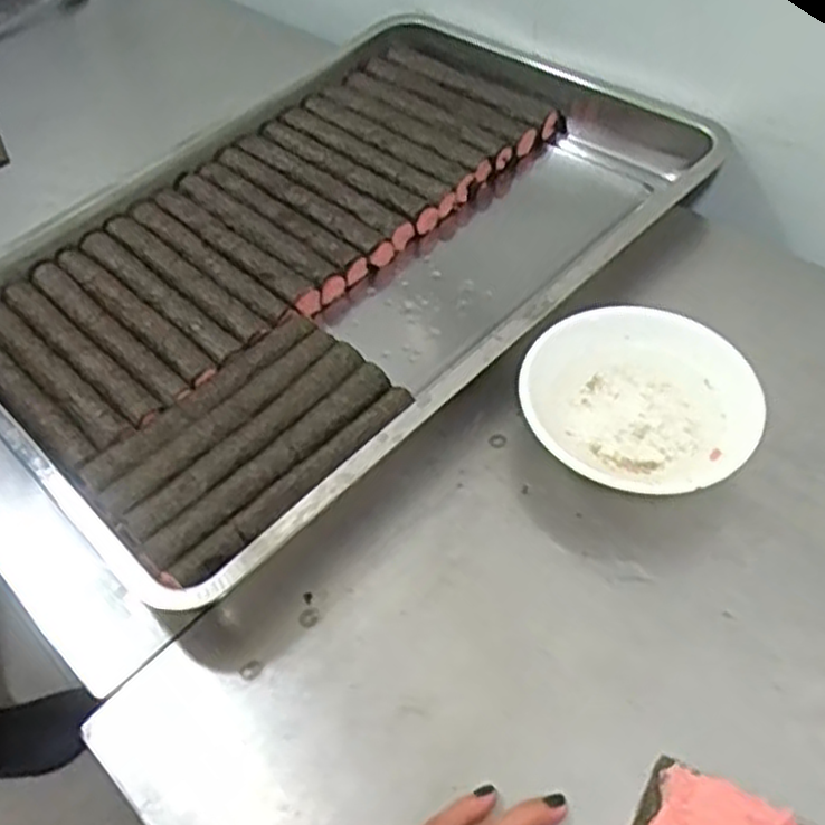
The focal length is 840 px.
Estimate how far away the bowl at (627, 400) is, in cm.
54.7
